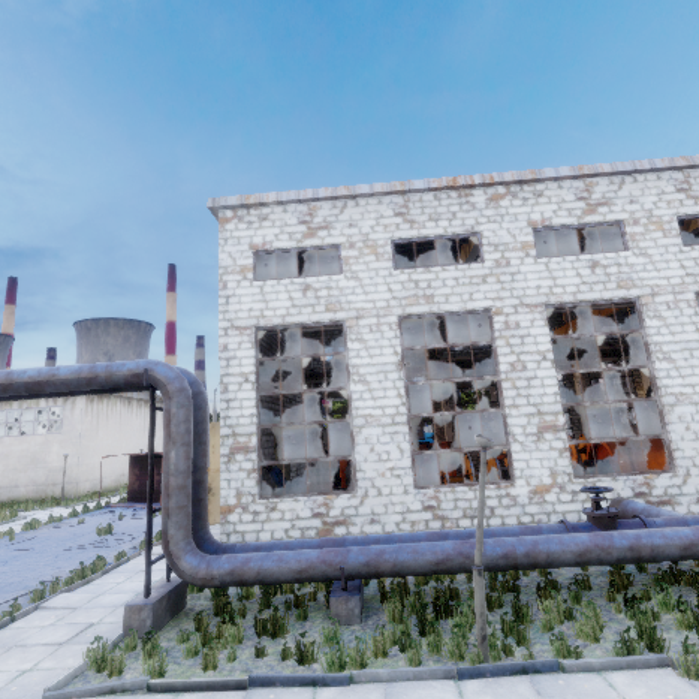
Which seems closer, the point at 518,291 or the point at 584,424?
the point at 518,291

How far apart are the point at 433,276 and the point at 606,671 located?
10484mm

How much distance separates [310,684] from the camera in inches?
286

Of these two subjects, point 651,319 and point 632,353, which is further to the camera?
point 632,353

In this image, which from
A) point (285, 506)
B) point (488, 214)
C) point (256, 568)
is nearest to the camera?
point (256, 568)

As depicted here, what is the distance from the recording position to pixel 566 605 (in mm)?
9604

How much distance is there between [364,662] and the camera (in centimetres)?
762

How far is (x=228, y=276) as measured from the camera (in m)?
15.3

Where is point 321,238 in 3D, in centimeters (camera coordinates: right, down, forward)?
(-92, -365, 1536)

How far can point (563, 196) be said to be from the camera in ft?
49.8

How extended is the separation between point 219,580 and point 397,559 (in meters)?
3.47

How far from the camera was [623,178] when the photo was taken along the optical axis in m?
15.2

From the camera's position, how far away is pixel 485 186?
15304 millimetres

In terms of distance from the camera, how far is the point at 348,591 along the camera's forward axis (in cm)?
964

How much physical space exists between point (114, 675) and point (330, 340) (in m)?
26.2

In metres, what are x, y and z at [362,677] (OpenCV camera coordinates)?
(0.19, 4.68, 7.25)

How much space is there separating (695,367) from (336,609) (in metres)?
12.2

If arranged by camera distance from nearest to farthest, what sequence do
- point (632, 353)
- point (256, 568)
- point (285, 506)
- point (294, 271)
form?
point (256, 568) < point (285, 506) < point (294, 271) < point (632, 353)

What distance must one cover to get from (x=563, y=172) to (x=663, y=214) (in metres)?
3.38

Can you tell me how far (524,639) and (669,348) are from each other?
1026cm

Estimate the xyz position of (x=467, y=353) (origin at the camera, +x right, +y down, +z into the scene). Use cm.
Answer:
(808, 18, 3283)

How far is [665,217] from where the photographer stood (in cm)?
1488

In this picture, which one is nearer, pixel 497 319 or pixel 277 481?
pixel 497 319
